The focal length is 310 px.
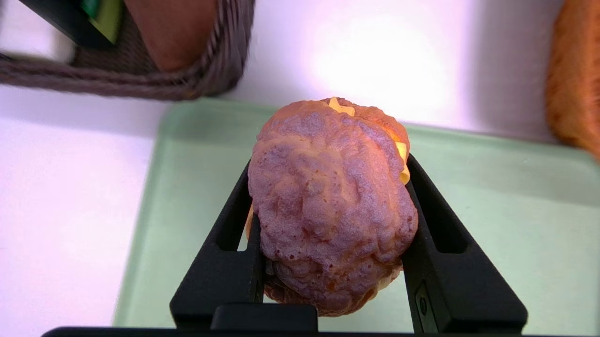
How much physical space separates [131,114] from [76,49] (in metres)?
0.091

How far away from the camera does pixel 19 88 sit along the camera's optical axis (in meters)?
0.321

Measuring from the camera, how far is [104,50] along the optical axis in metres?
0.305

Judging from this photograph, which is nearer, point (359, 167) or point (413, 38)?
point (359, 167)

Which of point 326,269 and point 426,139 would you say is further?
point 426,139

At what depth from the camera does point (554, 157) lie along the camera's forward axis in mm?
243

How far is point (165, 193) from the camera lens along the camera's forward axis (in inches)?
11.08

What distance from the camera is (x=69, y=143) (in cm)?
30.4

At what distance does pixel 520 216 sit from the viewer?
0.793ft

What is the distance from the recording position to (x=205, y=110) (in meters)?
0.287

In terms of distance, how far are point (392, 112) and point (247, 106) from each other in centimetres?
13.2

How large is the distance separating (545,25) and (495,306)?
300mm

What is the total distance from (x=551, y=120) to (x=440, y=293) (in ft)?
0.804

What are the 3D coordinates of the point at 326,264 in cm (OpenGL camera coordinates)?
(0.7, -2.6, -8.6)

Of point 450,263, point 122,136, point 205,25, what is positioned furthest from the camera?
point 122,136

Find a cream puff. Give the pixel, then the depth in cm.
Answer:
(328, 205), 8.3 cm

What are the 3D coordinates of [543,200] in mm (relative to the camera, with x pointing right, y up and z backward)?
(193, -24, -241)

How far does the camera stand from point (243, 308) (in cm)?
6.8
